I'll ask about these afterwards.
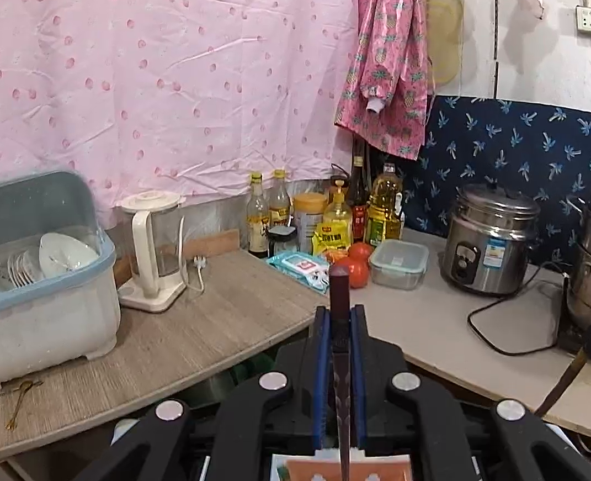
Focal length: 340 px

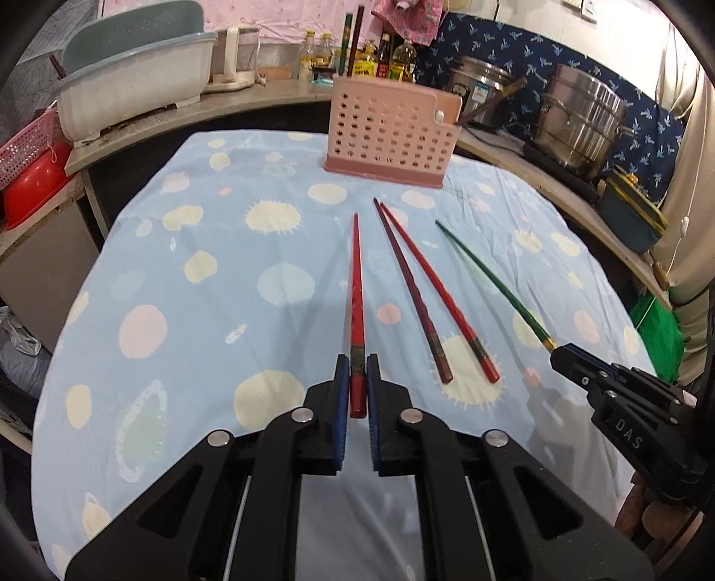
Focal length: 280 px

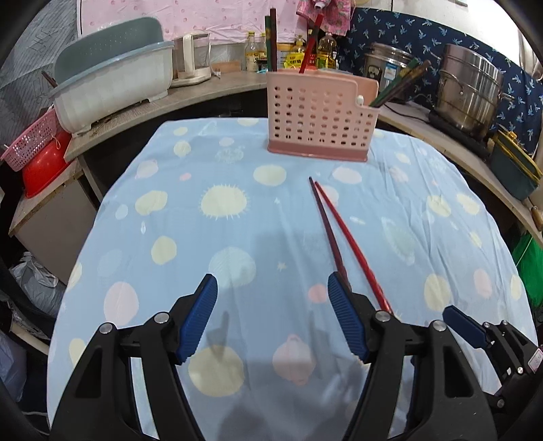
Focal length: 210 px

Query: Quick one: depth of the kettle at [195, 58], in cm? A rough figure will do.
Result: 59 cm
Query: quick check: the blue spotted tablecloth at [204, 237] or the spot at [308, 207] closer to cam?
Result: the blue spotted tablecloth at [204, 237]
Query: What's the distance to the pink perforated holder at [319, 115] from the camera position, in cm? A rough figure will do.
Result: 29 cm
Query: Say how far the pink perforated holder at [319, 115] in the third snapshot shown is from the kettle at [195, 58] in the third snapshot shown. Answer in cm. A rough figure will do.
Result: 66 cm
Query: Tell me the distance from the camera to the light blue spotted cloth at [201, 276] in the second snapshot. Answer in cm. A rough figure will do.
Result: 21 cm
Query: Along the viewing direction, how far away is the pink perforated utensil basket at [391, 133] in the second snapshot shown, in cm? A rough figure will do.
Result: 33 cm
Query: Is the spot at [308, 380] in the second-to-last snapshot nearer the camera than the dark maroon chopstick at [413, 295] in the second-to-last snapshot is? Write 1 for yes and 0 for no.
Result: 1
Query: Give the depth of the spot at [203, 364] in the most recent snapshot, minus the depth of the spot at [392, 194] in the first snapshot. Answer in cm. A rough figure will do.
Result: -86 cm
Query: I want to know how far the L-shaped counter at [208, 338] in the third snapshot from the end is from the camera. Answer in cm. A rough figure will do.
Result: 62 cm
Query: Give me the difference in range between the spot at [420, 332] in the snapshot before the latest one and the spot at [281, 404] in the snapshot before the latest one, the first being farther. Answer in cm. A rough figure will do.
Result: 6 cm
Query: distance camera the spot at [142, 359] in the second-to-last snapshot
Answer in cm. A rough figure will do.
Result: 15 cm
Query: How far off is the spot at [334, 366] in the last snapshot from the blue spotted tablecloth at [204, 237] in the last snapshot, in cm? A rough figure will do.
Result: 19 cm
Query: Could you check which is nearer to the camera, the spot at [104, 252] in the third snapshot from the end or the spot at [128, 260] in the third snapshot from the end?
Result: the spot at [104, 252] in the third snapshot from the end
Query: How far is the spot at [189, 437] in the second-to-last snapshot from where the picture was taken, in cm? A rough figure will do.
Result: 13 cm
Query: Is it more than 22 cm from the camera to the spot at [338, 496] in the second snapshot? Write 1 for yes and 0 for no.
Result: 0
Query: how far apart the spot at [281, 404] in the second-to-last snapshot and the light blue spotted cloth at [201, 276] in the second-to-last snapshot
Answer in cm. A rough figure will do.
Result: 13 cm
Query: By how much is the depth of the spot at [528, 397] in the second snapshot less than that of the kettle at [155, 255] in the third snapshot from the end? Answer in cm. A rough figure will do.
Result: 51 cm
